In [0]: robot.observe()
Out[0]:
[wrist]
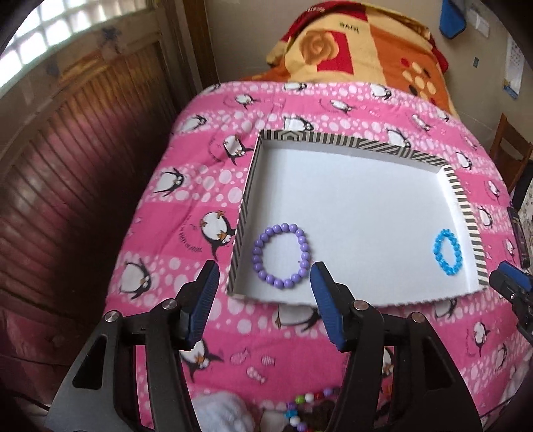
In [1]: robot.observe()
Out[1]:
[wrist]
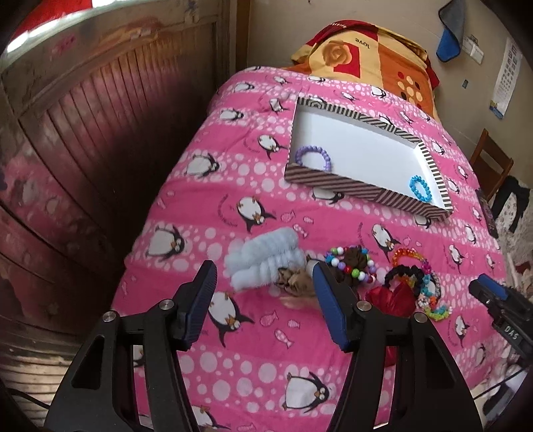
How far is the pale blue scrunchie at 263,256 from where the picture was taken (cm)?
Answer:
19.2 centimeters
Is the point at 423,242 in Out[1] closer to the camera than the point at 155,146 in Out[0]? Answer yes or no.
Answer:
Yes
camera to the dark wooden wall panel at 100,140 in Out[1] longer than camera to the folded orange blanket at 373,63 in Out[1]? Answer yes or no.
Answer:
No
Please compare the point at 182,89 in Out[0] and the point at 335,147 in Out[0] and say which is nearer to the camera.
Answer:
The point at 335,147 in Out[0]
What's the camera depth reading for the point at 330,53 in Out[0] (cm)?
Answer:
35.4 centimeters
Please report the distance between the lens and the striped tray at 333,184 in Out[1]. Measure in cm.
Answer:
27.9 centimeters
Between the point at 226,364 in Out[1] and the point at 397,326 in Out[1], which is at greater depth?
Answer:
The point at 226,364 in Out[1]
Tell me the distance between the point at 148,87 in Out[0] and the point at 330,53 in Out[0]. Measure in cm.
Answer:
44.5 centimeters
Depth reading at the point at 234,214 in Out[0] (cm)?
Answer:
24.4 centimeters
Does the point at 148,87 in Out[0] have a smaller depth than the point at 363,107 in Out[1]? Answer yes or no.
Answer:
Yes
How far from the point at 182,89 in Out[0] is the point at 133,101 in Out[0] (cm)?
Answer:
21.5 centimeters
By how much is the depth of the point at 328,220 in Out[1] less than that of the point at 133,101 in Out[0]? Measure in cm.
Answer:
6.2 centimeters
